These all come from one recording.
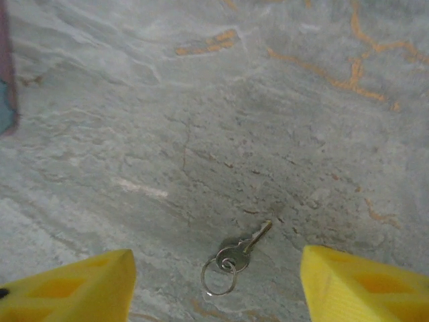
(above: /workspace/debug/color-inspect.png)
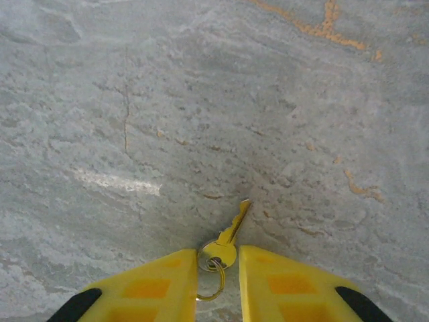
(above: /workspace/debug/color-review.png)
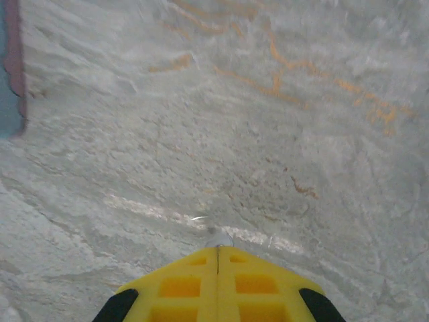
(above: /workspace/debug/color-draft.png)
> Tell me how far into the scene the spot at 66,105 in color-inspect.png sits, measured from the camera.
Roughly 4 in.
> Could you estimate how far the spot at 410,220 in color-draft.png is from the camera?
The camera is 5 in from the spot at 410,220 in color-draft.png.
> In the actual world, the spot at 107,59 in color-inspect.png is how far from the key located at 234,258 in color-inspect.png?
It's about 4 in.
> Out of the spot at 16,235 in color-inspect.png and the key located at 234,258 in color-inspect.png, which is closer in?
The key located at 234,258 in color-inspect.png is closest.
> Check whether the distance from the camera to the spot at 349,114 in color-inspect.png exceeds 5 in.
No
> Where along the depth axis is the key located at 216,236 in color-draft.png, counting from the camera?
About 5 in.
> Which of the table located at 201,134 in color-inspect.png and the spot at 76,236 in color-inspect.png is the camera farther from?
the spot at 76,236 in color-inspect.png
